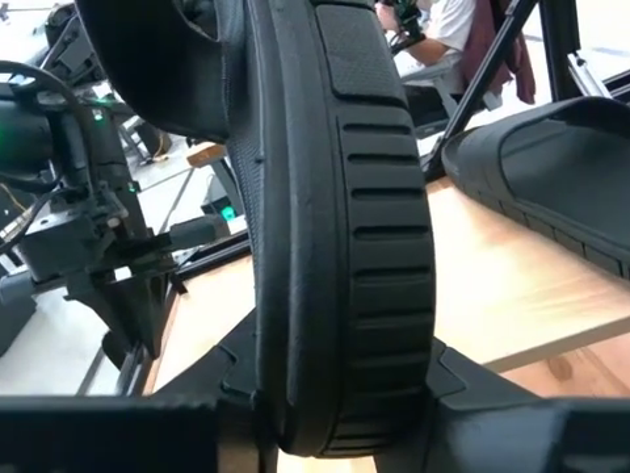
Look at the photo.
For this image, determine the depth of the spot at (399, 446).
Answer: 0.06 meters
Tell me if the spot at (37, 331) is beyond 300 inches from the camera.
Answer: no
